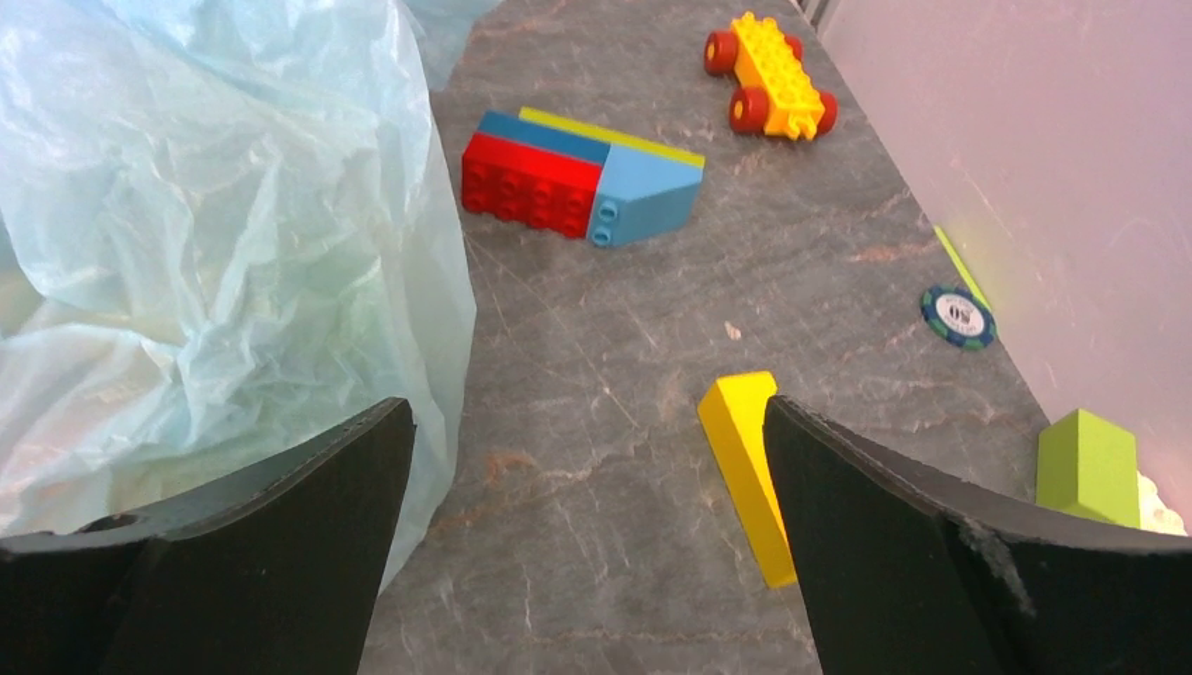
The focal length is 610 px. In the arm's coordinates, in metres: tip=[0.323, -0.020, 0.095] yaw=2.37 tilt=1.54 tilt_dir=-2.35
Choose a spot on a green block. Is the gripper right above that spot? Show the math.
Green block: at (1085, 478)
Where the gripper would land: (549, 530)
Gap right in the image ≈ 0.211 m
Gap up in the image ≈ 0.024 m
Image right, in the arm's axes = (cos(yaw), sin(yaw)) = (cos(2.37), sin(2.37)) = (-0.717, 0.697)
Image up, in the arm's axes = (-sin(yaw), cos(yaw)) = (-0.697, -0.717)
Move = gap right × image right + gap up × image up = 0.211 × (-0.717, 0.697) + 0.024 × (-0.697, -0.717) = (-0.168, 0.130) m
Target = tip + move = (0.323, -0.020) + (-0.168, 0.130) = (0.155, 0.110) m
Distance to move = √((-0.168)² + 0.130²) = 0.212 m
Lined up (within 0.02 m)? 0.212 ≥ 0.02, so no
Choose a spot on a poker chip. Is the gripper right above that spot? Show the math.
Poker chip: at (957, 317)
Where the gripper would land: (549, 530)
Gap right in the image ≈ 0.206 m
Gap up in the image ≈ 0.121 m
Image right, in the arm's axes = (cos(yaw), sin(yaw)) = (cos(2.37), sin(2.37)) = (-0.717, 0.697)
Image up, in the arm's axes = (-sin(yaw), cos(yaw)) = (-0.697, -0.717)
Move = gap right × image right + gap up × image up = 0.206 × (-0.717, 0.697) + 0.121 × (-0.697, -0.717) = (-0.232, 0.057) m
Target = tip + move = (0.323, -0.020) + (-0.232, 0.057) = (0.091, 0.037) m
Distance to move = √((-0.232)² + 0.057²) = 0.239 m
Lined up (within 0.02 m)? 0.239 ≥ 0.02, so no
